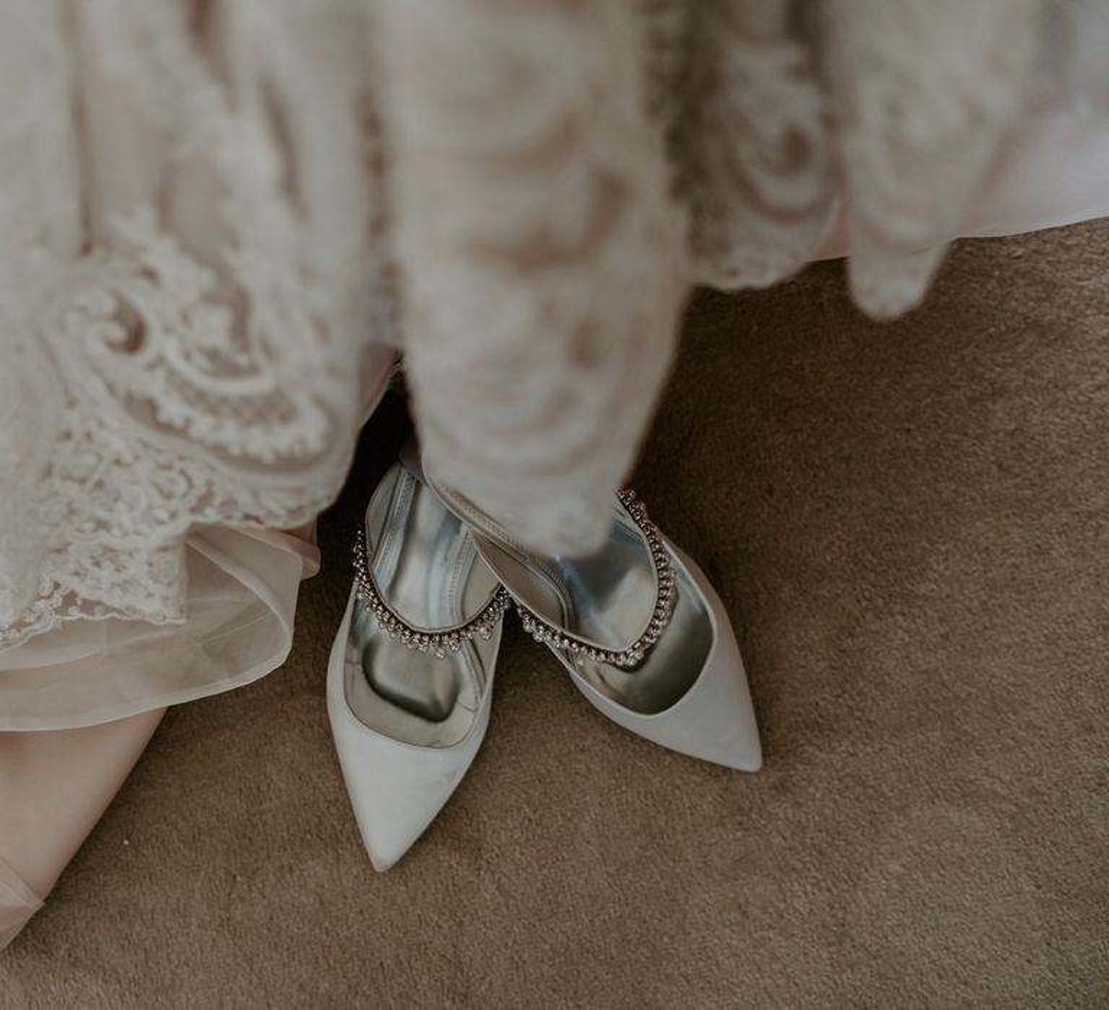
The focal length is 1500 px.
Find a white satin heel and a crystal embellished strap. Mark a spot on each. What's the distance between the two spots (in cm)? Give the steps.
White satin heel: at (412, 665), depth ≈ 72.9 cm
Crystal embellished strap: at (656, 619), depth ≈ 69.4 cm
Difference across the image ≈ 11.9 cm
Depth difference = 72.9 − 69.4 = 3.5 cm
Distance = √(difference across the image² + depth difference²) = √(11.9² + 3.5²) = 12.4 cm
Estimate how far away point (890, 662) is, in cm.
73.9
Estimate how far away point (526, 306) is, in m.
0.424
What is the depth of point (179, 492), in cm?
50.8
